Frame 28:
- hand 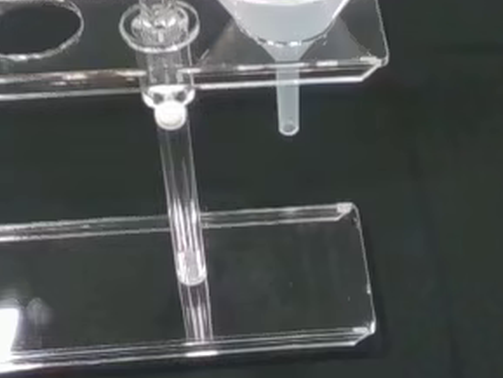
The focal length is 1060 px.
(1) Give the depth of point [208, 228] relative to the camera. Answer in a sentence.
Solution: I'd estimate 24.8 inches.
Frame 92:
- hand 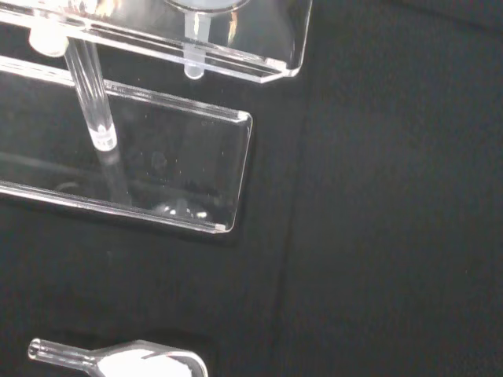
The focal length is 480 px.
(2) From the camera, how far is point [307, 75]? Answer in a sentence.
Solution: The depth is 15.5 inches.
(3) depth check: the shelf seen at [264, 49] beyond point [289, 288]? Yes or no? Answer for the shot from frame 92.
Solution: No
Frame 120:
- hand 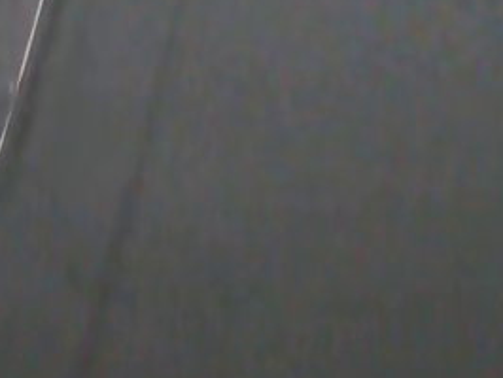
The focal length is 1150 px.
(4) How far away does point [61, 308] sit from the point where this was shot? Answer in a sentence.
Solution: I'd say 12.7 inches.
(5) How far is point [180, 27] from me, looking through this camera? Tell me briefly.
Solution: Roughly 13.9 inches.
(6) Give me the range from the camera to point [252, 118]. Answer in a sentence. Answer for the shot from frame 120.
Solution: I'd say 14.0 inches.
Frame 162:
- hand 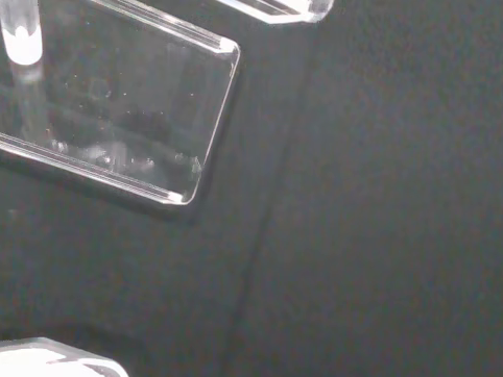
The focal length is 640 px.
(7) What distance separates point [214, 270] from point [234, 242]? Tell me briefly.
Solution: Roughly 0.7 inches.
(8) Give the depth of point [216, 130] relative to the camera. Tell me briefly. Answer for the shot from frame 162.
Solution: About 13.4 inches.
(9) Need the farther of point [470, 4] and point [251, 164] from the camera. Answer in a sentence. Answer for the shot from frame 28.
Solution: I'd go with point [470, 4].
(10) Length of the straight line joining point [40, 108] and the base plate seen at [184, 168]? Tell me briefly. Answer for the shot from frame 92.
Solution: roughly 4.3 inches
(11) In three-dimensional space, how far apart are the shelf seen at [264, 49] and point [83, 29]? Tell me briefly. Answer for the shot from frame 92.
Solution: 2.5 inches
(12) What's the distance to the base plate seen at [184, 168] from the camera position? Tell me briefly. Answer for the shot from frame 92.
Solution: Estimated at 13.6 inches.
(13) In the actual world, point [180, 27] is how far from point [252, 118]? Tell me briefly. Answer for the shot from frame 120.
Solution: ~1.4 inches
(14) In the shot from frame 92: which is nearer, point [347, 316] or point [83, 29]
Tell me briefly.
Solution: Point [83, 29], it seems.
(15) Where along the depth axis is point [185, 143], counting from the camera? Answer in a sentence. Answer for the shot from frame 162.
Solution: The depth is 13.2 inches.
